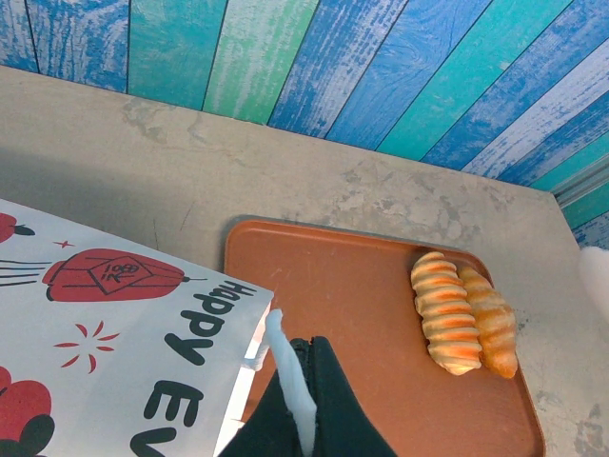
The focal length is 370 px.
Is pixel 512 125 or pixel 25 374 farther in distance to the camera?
pixel 512 125

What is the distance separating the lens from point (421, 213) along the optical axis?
21.97 inches

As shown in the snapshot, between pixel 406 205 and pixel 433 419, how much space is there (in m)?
0.29

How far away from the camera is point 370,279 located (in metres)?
0.46

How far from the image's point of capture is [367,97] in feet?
1.73

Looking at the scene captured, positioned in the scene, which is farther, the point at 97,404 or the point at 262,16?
the point at 262,16

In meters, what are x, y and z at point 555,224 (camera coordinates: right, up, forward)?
(0.474, 0.009, 0.700)

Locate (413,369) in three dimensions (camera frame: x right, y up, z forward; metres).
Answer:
(0.121, -0.159, 0.416)

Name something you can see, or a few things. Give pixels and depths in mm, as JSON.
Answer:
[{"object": "paper bag", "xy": [105, 333], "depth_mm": 149}]

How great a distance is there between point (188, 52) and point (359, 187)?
27.9cm

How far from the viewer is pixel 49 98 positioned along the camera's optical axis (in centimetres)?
40.6

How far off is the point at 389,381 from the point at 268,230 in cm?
21.1

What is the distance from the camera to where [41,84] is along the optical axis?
0.41m

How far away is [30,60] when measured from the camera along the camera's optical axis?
0.42 m

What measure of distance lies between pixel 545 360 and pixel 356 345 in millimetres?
306

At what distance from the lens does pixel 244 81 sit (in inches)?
18.96

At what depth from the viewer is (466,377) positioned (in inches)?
17.32

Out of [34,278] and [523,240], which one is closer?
[34,278]
